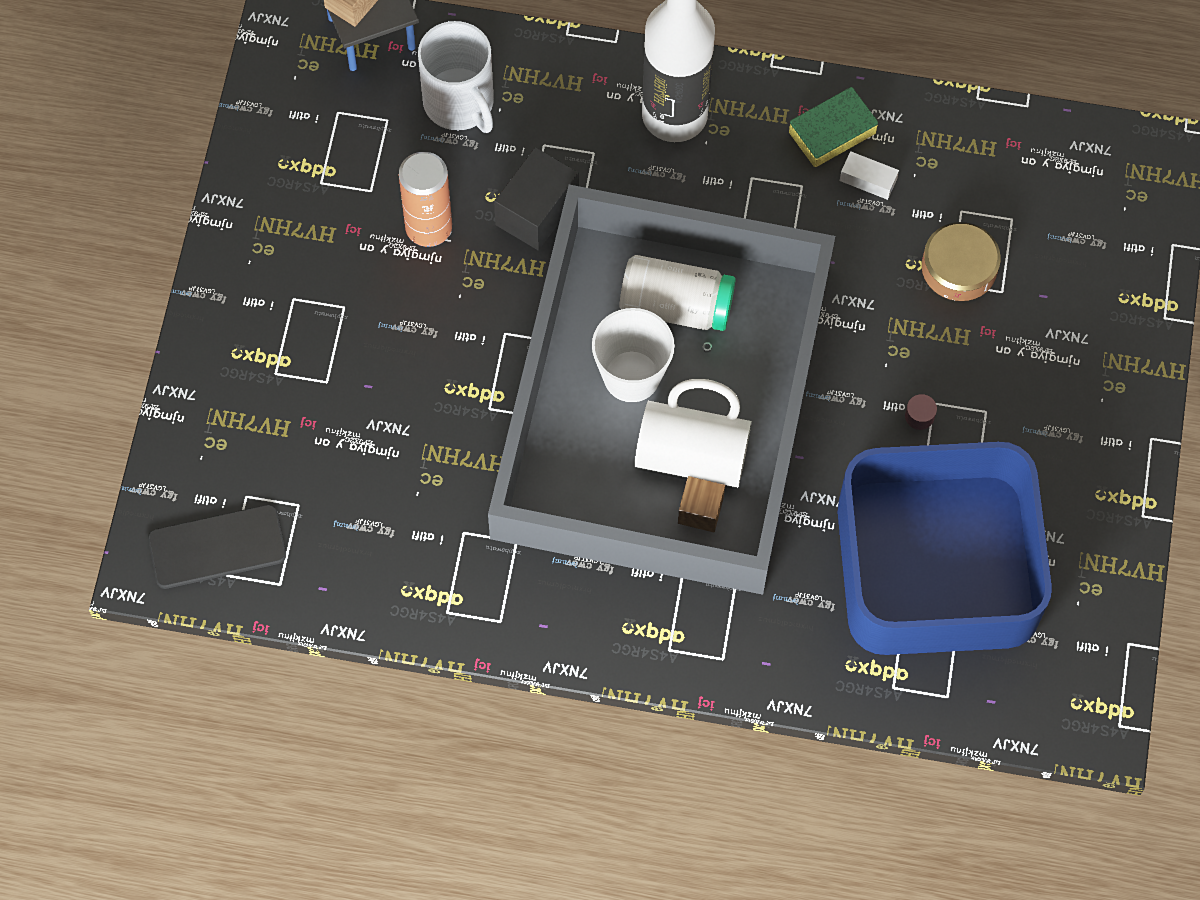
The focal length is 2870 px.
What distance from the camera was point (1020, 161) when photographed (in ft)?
10.75

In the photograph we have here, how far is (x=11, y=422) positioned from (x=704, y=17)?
4.349 feet

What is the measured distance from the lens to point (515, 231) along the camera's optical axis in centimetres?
322.1

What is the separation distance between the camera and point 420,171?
3115 millimetres

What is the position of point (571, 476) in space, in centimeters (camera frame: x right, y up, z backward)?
(-3.1, -2.9, -312.2)

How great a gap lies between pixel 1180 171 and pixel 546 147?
0.72 m

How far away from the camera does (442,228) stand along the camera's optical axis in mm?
3197

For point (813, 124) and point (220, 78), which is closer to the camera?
point (813, 124)

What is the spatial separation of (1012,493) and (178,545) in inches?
35.57

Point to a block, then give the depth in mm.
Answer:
(869, 175), 3242 mm

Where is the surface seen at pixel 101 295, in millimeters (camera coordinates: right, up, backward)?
(-698, 216, -4021)

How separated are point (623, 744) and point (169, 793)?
597 millimetres

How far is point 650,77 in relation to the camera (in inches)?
125.07

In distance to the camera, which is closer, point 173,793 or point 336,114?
point 336,114

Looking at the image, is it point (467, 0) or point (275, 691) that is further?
point (467, 0)

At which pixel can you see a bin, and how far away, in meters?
(943, 548), 3.093 meters

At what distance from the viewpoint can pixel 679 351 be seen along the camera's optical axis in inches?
125.18

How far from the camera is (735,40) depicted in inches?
164.70

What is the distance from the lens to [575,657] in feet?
10.00
